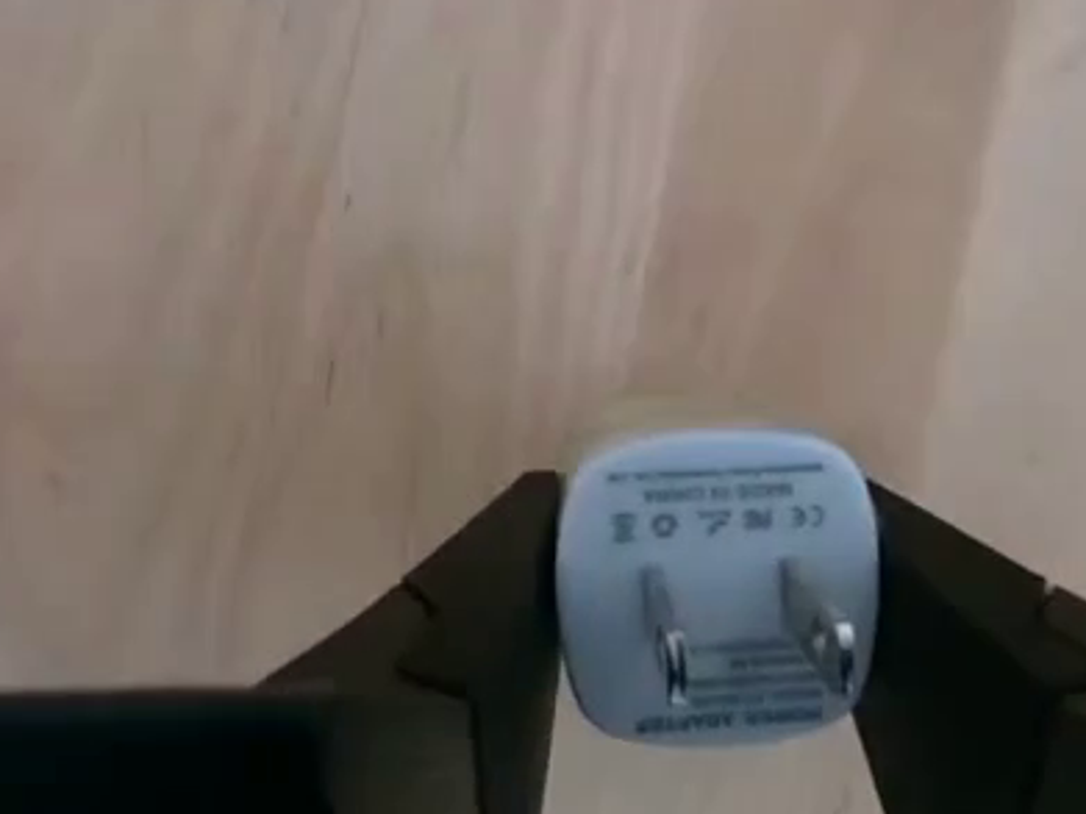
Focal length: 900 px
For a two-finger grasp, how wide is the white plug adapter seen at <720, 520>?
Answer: Around 3.0 cm.
